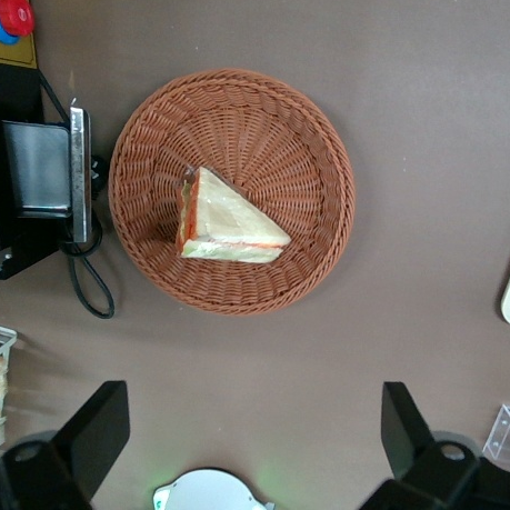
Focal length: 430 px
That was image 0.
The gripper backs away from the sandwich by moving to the right.
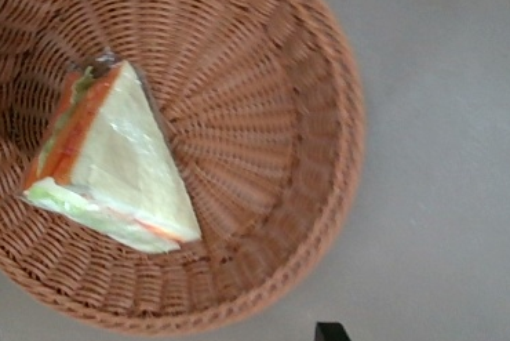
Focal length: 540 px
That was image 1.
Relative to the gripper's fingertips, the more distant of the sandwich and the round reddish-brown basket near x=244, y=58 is the round reddish-brown basket.
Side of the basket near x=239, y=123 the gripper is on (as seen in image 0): right
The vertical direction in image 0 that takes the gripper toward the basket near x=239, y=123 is up.
